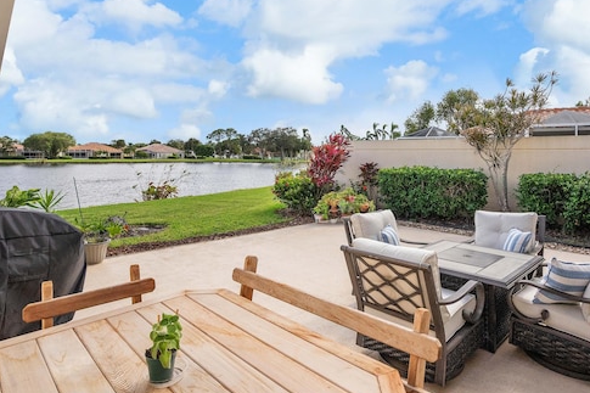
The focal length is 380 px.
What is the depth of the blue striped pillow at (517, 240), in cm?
399.4
